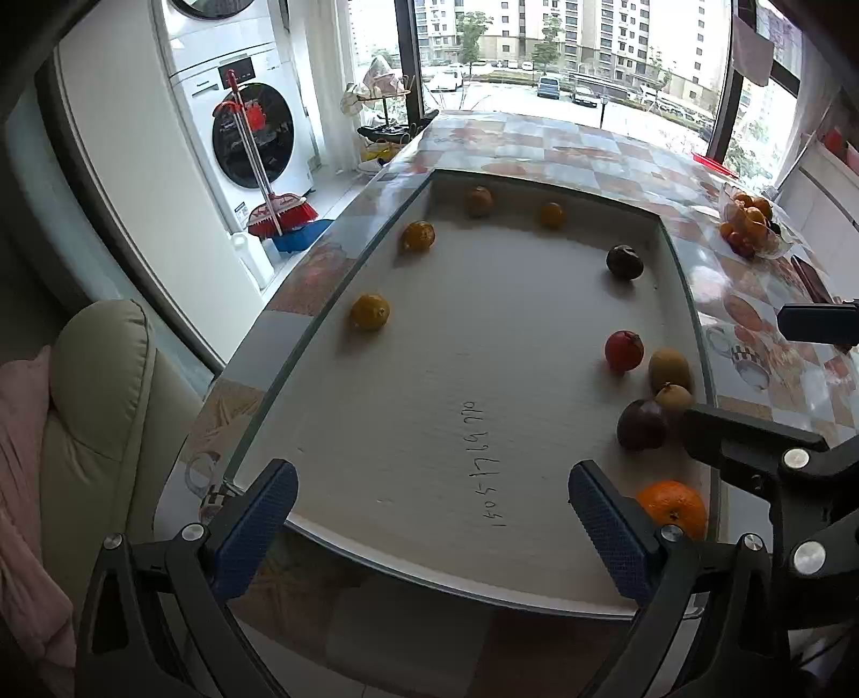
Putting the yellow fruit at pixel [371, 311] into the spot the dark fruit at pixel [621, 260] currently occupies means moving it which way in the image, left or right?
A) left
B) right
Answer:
B)
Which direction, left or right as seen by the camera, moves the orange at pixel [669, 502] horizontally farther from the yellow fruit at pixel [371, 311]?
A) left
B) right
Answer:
B)
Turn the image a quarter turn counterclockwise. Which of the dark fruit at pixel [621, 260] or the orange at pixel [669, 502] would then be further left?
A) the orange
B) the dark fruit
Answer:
B)
